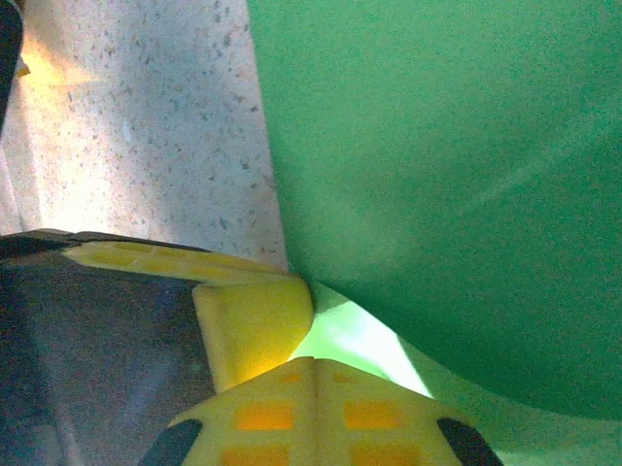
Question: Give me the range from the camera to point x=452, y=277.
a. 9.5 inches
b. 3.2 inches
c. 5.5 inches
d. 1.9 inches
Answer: b.

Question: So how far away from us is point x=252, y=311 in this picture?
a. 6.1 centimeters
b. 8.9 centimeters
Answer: b.

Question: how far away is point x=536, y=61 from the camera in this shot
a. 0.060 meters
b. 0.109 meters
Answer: a.

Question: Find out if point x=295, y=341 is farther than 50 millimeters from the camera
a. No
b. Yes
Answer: b.

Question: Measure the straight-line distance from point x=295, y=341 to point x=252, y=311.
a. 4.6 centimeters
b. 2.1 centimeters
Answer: b.

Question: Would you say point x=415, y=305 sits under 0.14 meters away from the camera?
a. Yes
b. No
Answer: a.

